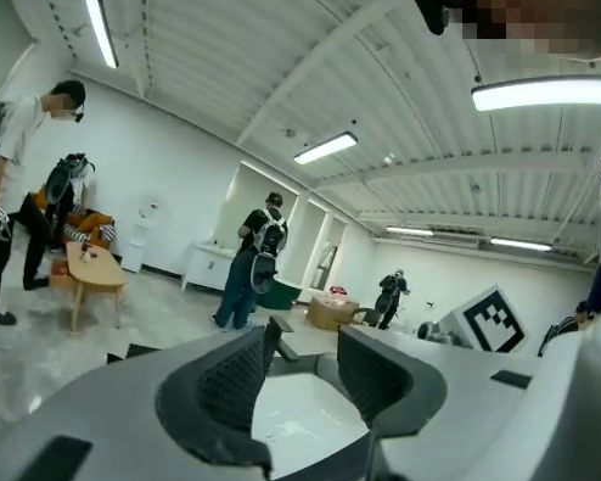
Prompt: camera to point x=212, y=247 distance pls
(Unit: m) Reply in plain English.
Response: The camera sees point x=212, y=247 at a depth of 2.880 m.

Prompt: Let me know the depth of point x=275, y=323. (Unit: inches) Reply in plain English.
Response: In camera coordinates, point x=275, y=323 has a depth of 21.1 in.

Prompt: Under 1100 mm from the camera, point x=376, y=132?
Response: No

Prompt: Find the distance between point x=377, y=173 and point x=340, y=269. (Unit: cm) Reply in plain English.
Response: As the crow flies, point x=377, y=173 to point x=340, y=269 is 312.1 cm.

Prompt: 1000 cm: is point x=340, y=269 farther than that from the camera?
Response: No

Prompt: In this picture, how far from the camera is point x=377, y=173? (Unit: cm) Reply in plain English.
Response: The z-distance from the camera to point x=377, y=173 is 280.2 cm.

